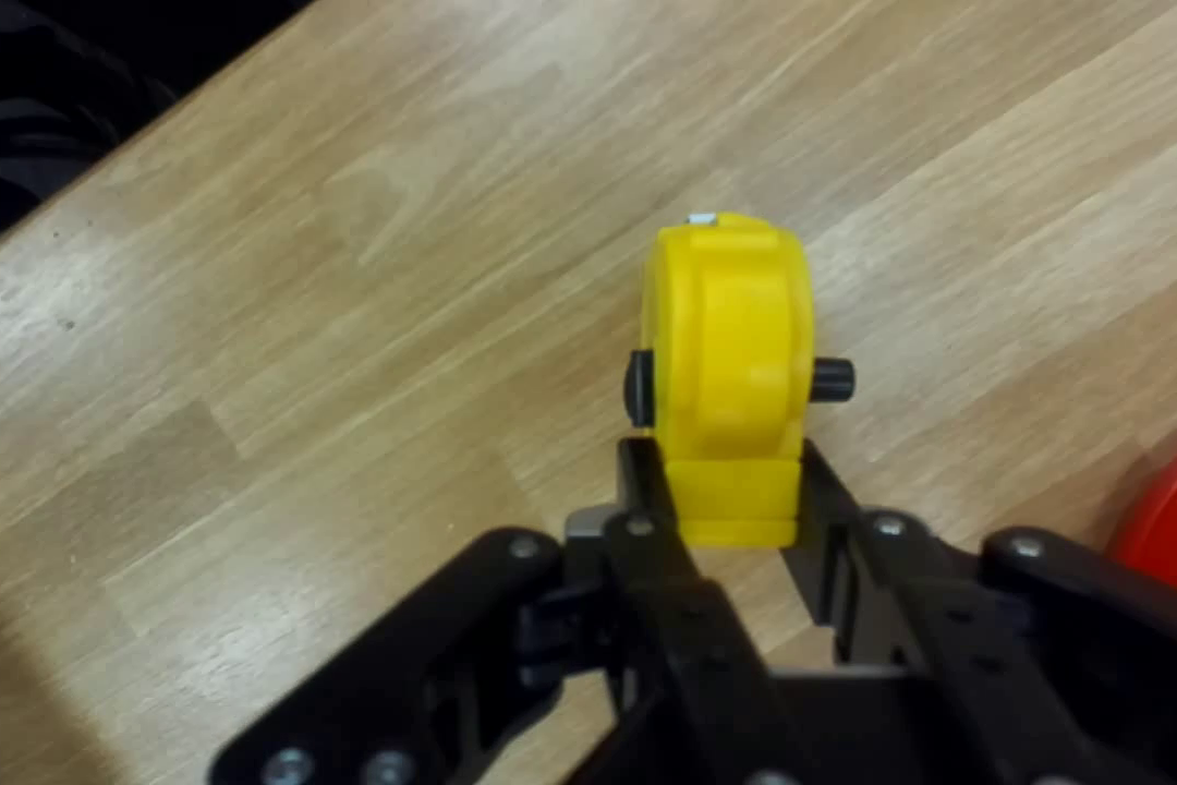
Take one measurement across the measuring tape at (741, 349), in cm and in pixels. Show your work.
True size ≈ 6.3 cm
Edges: (710, 547), (768, 223)
Size in the image = sqrt((768 - 710)^2 + (547 - 223)^2) = 329 px
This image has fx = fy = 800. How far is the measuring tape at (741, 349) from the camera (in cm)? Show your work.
Distance = focal length * true size / size in the image = 800 * 6.3 / 329 = 15.3 cm
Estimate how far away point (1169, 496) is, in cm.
18.6
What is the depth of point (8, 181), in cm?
30.4
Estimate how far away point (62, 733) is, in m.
0.22
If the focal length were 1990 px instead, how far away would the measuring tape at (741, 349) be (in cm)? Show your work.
Distance = focal length * true size / size in the image = 1990 * 6.3 / 329 = 38.1 cm
